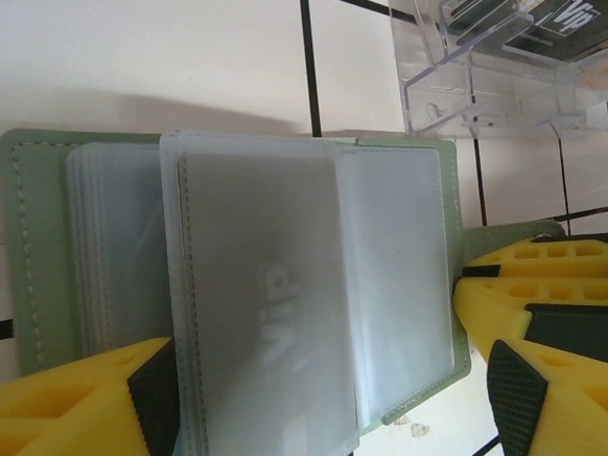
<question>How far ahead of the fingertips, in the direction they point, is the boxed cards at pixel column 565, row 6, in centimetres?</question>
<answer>roughly 10.1 cm</answer>
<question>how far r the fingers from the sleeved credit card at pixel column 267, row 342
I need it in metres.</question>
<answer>roughly 0.023 m</answer>
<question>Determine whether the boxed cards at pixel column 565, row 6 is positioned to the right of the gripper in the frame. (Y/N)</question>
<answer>Y</answer>
